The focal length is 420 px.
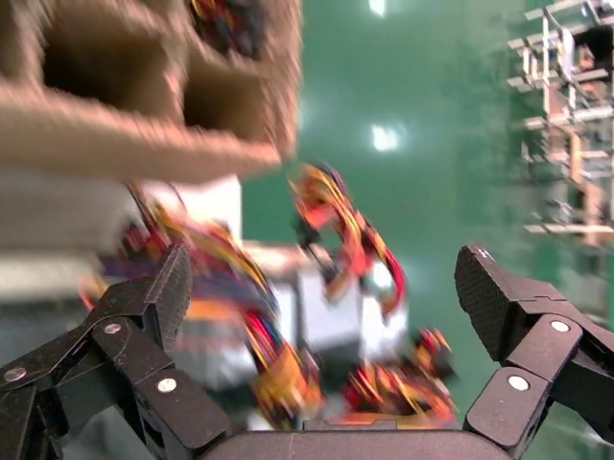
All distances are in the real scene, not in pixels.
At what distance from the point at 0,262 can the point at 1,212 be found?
0.123 feet

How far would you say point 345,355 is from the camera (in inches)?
16.10

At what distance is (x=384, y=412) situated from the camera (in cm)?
38.8

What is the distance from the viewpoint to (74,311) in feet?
1.118

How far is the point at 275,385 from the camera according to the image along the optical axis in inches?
10.53

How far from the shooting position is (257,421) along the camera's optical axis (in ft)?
1.053

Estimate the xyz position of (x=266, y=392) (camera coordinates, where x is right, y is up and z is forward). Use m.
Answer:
(-0.027, -0.106, 0.269)

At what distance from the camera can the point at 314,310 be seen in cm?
38.2

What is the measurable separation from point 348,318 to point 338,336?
0.021 metres

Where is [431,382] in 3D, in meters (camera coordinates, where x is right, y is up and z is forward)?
(0.125, -0.154, 0.422)

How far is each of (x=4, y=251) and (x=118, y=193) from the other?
0.099m

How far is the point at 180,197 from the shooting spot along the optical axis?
410 millimetres

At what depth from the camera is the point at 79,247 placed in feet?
1.123

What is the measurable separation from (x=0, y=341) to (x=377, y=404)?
1.052 ft

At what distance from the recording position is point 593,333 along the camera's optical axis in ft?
0.321

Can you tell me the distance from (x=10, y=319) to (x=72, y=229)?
0.082 metres

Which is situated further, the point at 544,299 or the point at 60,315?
the point at 60,315

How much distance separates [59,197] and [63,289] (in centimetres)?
7.5

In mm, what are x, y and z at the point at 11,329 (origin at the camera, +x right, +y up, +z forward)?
(-227, -76, 310)
